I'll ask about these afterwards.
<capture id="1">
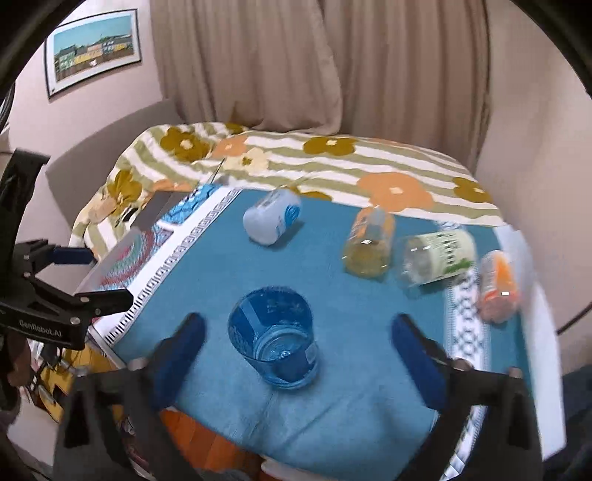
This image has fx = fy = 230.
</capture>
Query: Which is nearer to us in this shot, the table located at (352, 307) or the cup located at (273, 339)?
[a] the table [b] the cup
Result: b
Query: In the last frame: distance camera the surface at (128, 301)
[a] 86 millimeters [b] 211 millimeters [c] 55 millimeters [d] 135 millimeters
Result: d
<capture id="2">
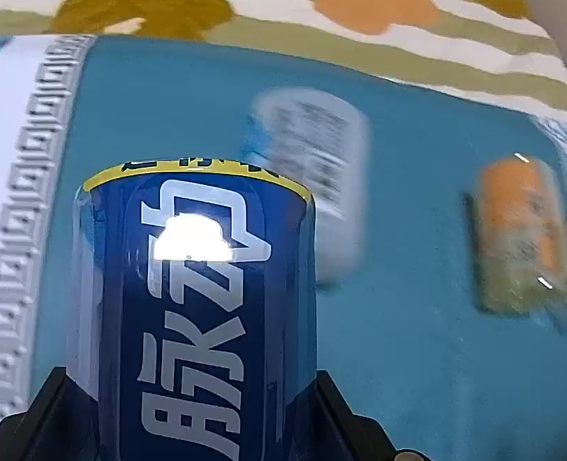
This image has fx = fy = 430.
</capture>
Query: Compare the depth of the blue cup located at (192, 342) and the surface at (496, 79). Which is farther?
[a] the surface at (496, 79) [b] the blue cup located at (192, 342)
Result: a
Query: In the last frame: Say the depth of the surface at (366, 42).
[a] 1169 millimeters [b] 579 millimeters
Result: b
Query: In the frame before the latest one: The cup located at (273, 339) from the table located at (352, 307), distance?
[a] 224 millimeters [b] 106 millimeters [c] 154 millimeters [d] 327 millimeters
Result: b
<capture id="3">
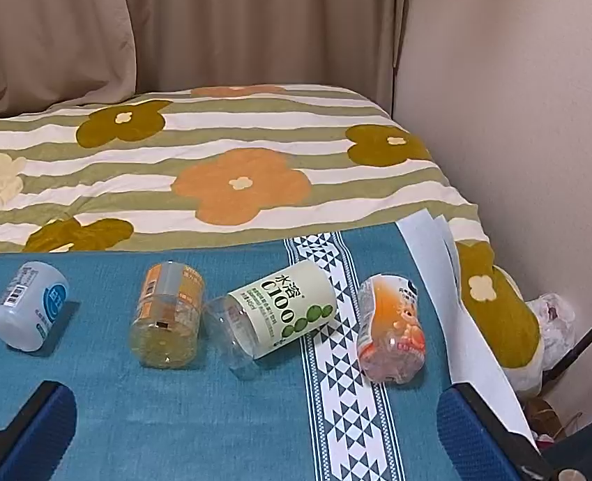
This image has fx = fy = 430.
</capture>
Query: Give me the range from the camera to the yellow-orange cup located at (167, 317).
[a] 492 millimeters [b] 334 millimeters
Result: b
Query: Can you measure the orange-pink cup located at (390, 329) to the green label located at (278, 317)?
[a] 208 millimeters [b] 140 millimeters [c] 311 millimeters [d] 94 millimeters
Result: d
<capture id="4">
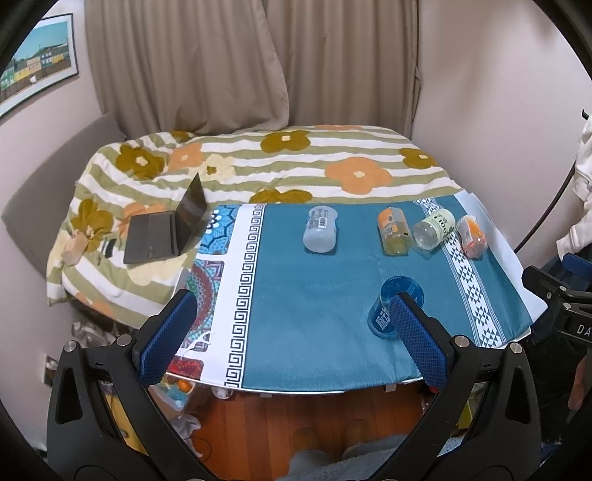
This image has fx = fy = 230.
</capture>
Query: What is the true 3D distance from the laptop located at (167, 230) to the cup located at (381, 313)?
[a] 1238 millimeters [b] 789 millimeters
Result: b
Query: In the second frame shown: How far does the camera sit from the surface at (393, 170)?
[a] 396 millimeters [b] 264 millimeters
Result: b
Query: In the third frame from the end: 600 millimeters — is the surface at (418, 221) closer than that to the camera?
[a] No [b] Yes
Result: b
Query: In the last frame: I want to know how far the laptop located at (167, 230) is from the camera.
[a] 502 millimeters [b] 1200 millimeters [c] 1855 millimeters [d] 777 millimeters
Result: d
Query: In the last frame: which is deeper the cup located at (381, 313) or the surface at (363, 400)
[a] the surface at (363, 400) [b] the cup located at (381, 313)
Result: a
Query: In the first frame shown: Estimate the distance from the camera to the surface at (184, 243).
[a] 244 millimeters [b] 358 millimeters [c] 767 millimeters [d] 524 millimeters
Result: b
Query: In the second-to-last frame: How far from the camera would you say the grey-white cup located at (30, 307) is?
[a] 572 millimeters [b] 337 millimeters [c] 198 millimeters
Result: b
